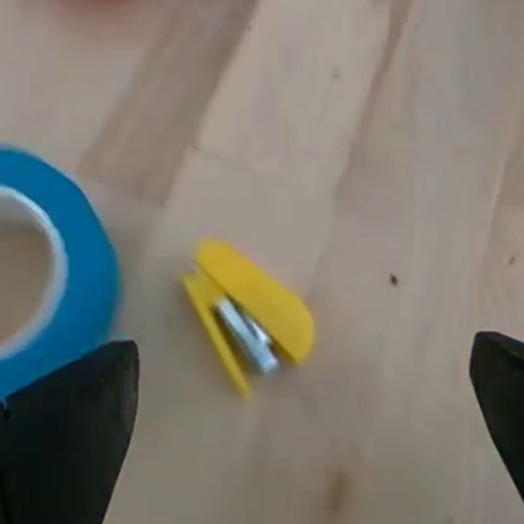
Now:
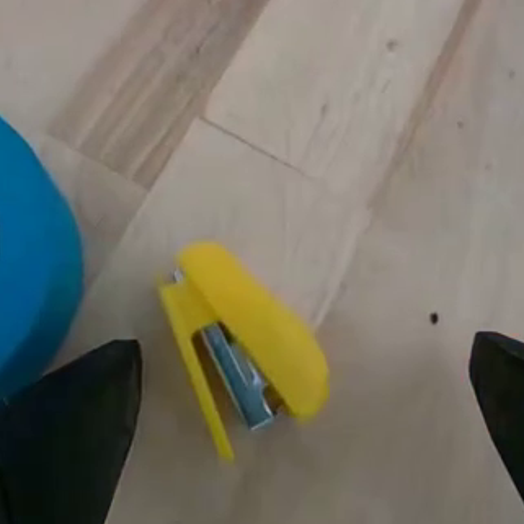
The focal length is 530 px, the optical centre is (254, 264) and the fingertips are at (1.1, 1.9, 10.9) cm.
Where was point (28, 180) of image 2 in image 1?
[81, 214]
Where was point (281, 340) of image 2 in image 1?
[278, 308]
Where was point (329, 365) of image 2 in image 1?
[315, 321]
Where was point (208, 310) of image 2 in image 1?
[221, 291]
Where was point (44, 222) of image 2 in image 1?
[96, 240]
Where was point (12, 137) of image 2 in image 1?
[68, 185]
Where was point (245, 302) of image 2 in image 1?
[248, 283]
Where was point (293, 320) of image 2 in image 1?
[286, 293]
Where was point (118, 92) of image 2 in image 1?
[129, 135]
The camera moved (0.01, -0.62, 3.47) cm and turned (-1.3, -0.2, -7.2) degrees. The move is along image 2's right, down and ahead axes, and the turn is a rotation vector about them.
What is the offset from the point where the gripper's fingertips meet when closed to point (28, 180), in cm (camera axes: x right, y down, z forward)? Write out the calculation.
Same point in image 1: (81, 214)
Lens distortion: small
Corrected for the turn = (81, 214) rotated by (1.3, 0.2, 7.2) degrees = (91, 181)
Shift in x = 91 − 28 = 63 px
Pixels from centre = 91 − 254 = -163 px
Depth = (focal length × move right − pixels from centre × move ahead) ÷ shift = (530 × 0.01 − (-163) × 3.47) ÷ 63 = (5.3 − (-565.61)) ÷ 63 = 570.91 ÷ 63 = 9.1 cm
Right of the camera = (x − centre x) × depth ÷ focal length = (28 − 254) × 9.1 ÷ 530 = -3.9 cm
Down from the camera = (y − centre y) × depth ÷ focal length = (180 − 264) × 9.1 ÷ 530 = -1.4 cm
Offset = (right, down, depth) − fingertips = (-3.9, -1.4, 9.1) − (1.1, 1.9, 10.9) = (-5.0, -3.3, -1.8) cm
Between the fingers? no
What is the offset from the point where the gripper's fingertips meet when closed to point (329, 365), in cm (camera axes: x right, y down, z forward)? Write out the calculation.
Same point in image 1: (315, 321)
Lens distortion: small
Corrected for the turn = (315, 321) rotated by (1.3, 0.2, 7.2) degrees = (310, 316)
Shift in y = 316 − 365 = -49 px
Pixels from centre = 316 − 264 = 52 px
Depth = (focal length × move down − pixels from centre × move ahead) ÷ shift = (530 × (-0.62) − 52 × 3.47) ÷ (-49) = (-328.6 − 180.44) ÷ (-49) = -509.04 ÷ (-49) = 10.4 cm
Right of the camera = (x − centre x) × depth ÷ focal length = (329 − 254) × 10.4 ÷ 530 = 1.5 cm
Down from the camera = (y − centre y) × depth ÷ focal length = (365 − 264) × 10.4 ÷ 530 = 2.0 cm
Offset = (right, down, depth) − fingertips = (1.5, 2.0, 10.4) − (1.1, 1.9, 10.9) = (0.4, 0.1, -0.5) cm
Between the fingers? yes
